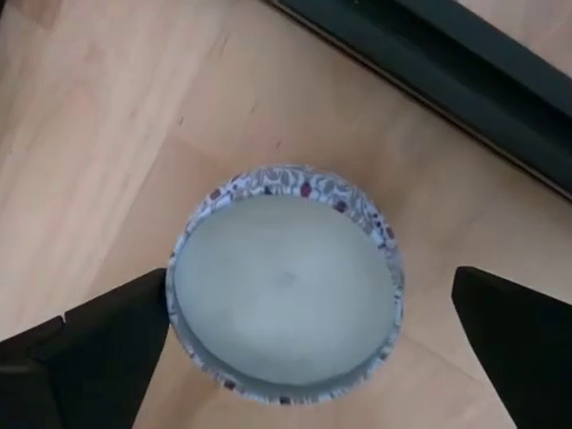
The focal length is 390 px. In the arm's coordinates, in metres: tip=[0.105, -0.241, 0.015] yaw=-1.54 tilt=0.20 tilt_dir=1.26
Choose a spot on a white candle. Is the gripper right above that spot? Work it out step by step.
White candle: pixel (285, 292)
Going straight down, the gripper lands at: (312, 282)
Error right in the picture ≈ -0.006 m
Error up in the picture ≈ 0.002 m
Picture right, in the arm's axes = (cos(yaw), sin(yaw)) = (cos(-1.54), sin(-1.54)) = (0.031, -1.000)
Picture up, in the arm's axes = (-sin(yaw), cos(yaw)) = (1.000, 0.031)
Move = error right × picture right + error up × picture up = -0.006 × (0.031, -1.000) + 0.002 × (1.000, 0.031) = (0.002, 0.006) m
Goal = tip + move = (0.105, -0.241) + (0.002, 0.006) = (0.107, -0.235) m
Length of the move = √(0.002² + 0.006²) = 0.006 m
Lined up (within 0.02 m)? 0.006 < 0.02, so yes
